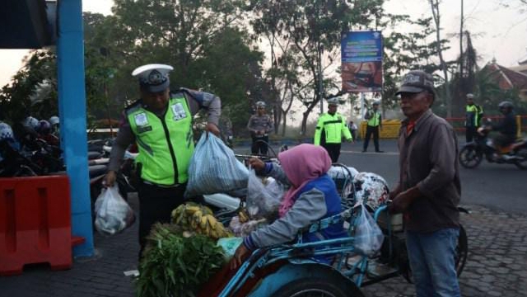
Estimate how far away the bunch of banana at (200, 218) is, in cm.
332.8
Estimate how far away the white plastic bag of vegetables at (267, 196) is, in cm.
354.7
